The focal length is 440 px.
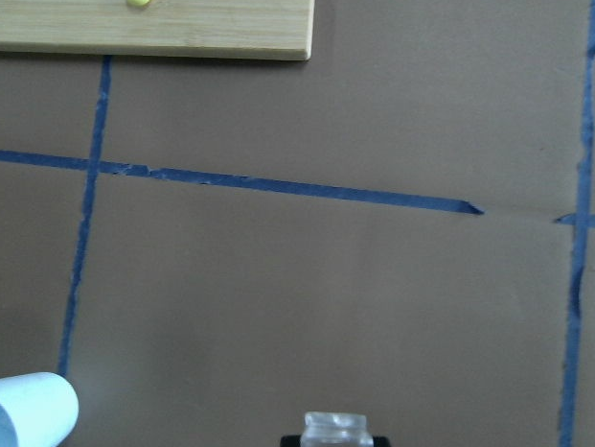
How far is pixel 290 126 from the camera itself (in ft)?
1.199

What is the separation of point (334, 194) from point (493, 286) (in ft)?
0.467

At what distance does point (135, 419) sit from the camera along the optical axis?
0.358 meters

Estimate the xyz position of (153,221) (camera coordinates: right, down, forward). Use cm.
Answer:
(-12.0, -0.2, 36.9)

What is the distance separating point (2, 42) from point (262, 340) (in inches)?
13.25

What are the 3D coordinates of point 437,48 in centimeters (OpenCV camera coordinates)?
(11.4, -14.2, 36.0)

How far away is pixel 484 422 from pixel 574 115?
0.812 ft

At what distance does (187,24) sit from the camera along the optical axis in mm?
364

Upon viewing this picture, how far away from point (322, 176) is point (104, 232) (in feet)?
0.617

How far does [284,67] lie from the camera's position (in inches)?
14.56

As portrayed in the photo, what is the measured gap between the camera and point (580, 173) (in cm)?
34.3

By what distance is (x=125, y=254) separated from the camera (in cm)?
36.9

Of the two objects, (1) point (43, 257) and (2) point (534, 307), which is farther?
(1) point (43, 257)

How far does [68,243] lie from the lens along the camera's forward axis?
0.374 m

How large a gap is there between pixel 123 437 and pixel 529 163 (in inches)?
15.39

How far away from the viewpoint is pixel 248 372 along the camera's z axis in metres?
0.353

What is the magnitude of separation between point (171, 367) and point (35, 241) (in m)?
0.158

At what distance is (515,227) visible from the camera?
0.344 meters

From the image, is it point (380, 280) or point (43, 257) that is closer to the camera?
point (380, 280)

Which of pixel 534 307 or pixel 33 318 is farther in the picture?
pixel 33 318

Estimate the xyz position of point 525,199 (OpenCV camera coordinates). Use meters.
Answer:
(0.178, -0.018, 0.345)
